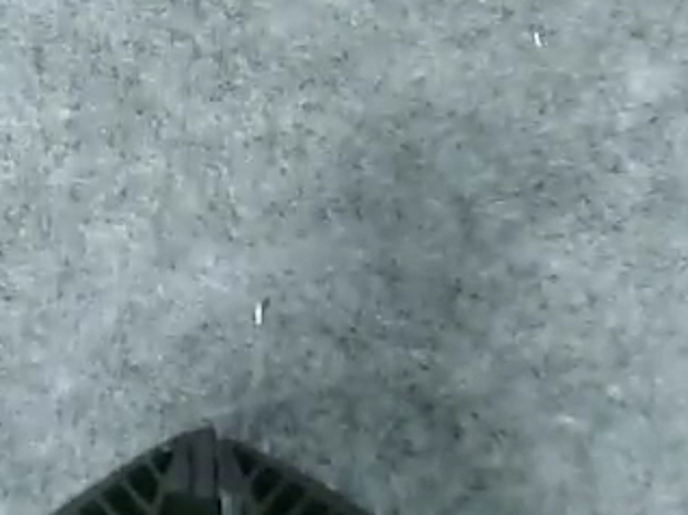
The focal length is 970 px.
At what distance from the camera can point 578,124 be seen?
0.642ft

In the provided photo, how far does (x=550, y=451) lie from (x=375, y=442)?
3.0cm

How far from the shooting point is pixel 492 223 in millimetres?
185

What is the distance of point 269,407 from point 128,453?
0.082 ft

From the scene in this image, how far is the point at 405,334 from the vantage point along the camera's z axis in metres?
0.175

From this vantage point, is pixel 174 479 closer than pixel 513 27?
Yes

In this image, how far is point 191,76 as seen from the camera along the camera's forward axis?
0.190m

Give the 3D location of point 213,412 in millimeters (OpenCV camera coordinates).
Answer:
(-22, 26, 165)

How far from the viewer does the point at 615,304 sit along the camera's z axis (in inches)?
7.15

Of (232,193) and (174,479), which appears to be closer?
(174,479)

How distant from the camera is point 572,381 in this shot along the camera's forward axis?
0.175m

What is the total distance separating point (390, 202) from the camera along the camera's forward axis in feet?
0.605

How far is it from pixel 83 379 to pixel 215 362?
0.023 metres

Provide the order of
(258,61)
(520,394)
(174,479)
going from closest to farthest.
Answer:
(174,479) → (520,394) → (258,61)

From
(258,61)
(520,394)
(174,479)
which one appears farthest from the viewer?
(258,61)

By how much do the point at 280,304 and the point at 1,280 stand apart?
5.0 centimetres

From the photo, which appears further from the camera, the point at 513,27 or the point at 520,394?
the point at 513,27

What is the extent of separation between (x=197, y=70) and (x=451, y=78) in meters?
0.050

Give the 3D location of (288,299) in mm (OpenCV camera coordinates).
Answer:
(-10, 8, 175)

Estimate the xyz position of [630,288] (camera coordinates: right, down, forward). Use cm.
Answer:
(5.2, 0.6, 18.3)

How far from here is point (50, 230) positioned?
174 millimetres

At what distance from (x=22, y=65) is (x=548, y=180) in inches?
4.08

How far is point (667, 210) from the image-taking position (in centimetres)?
19.1
